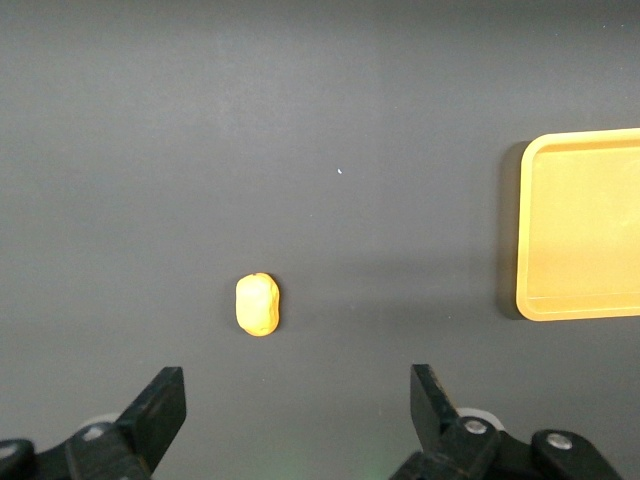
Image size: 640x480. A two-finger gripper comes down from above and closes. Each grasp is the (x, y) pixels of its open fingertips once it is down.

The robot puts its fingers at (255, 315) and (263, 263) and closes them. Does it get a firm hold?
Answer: No

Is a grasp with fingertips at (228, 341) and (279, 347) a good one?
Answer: No

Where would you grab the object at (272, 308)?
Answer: [[233, 302], [286, 302]]

